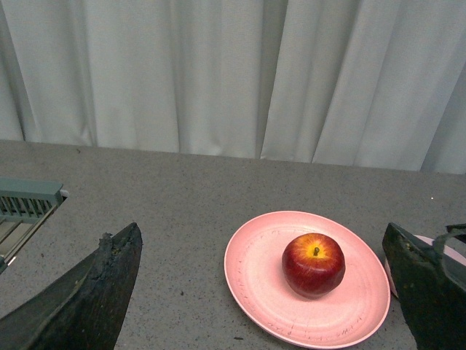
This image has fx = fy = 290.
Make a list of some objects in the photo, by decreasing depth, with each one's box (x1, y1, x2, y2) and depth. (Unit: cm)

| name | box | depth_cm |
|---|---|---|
| gray curtain | [0, 0, 466, 174] | 59.1 |
| green dish rack | [0, 177, 64, 273] | 59.0 |
| pink plate | [224, 211, 390, 349] | 37.8 |
| red apple | [282, 233, 345, 298] | 35.7 |

